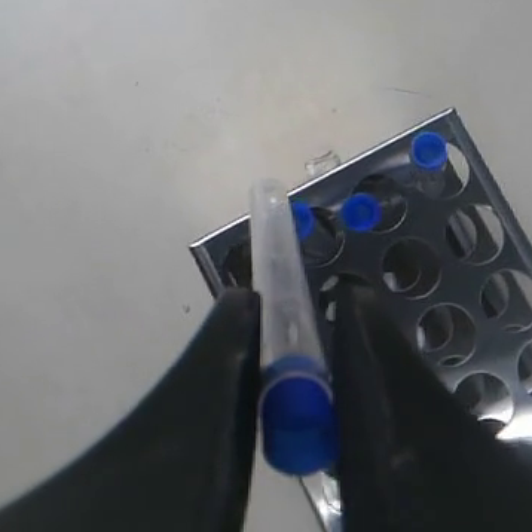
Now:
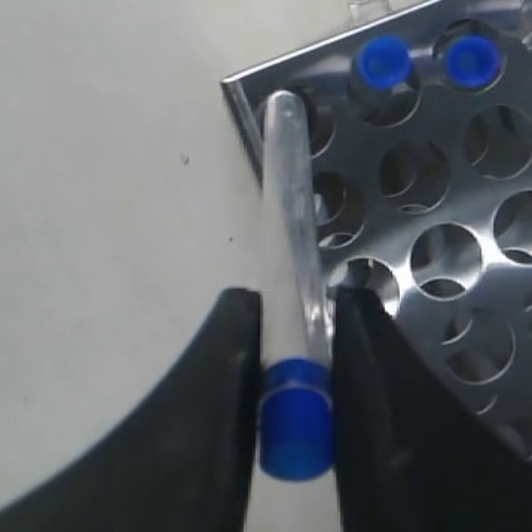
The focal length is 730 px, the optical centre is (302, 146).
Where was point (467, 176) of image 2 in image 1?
[391, 298]
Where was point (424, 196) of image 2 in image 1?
hidden
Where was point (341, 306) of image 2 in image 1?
on the gripper
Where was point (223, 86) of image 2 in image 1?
[192, 250]
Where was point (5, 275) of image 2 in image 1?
[43, 426]
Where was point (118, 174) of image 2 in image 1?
[130, 328]
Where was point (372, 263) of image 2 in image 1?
hidden
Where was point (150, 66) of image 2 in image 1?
[150, 234]
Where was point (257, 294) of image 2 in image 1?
on the gripper
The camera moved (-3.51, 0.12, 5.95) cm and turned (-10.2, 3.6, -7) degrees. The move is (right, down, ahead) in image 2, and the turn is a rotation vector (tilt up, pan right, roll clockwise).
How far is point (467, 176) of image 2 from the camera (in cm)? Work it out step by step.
In image 1: (391, 298)
Lens distortion: small
Without the rotation = (391, 298) rotated by (10.2, -3.6, 7) degrees = (332, 172)
Parallax in x = 332 - 467 = -135 px
Pixels from centre = 332 - 302 = 30 px
Depth = (focal length * move right - pixels from centre * move ahead) / parallax = (730 * (-3.51) - 30 * 5.95) / (-135) = (-2562.3 - 178.5) / (-135) = -2740.8 / (-135) = 20.3 cm
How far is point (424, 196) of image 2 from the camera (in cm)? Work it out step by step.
In image 1: hidden, so can't triangulate
Depth by eye ≈ 20.8 cm
